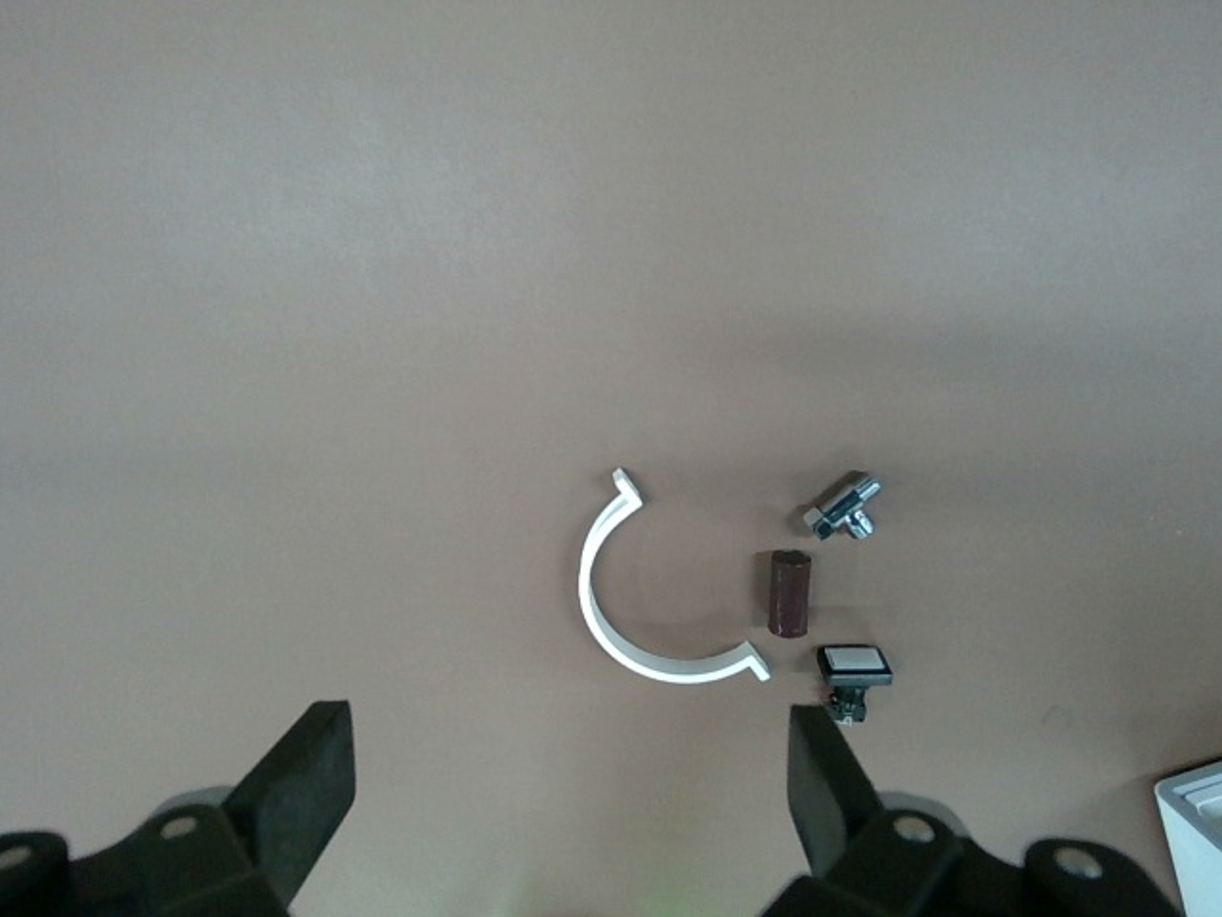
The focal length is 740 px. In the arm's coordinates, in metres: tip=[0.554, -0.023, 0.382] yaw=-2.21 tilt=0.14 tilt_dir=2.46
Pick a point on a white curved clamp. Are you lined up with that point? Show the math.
White curved clamp: pixel (736, 660)
Spot straight below the gripper: (605, 431)
Gap right in the image ~ 0.097 m
Gap up in the image ~ -0.181 m
Image right, in the arm's axes = (cos(yaw), sin(yaw)) = (cos(-2.21), sin(-2.21)) = (-0.597, -0.803)
Image up, in the arm's axes = (-sin(yaw), cos(yaw)) = (0.803, -0.597)
Move = gap right * image right + gap up * image up = 0.097 * (-0.597, -0.803) + (-0.181) * (0.803, -0.597) = (-0.203, 0.030) m
Target = tip + move = (0.554, -0.023) + (-0.203, 0.030) = (0.351, 0.007) m
Length of the move = sqrt((-0.203)**2 + 0.030**2) = 0.205 m
Lined up (within 0.02 m)? 0.205 >= 0.02, so no
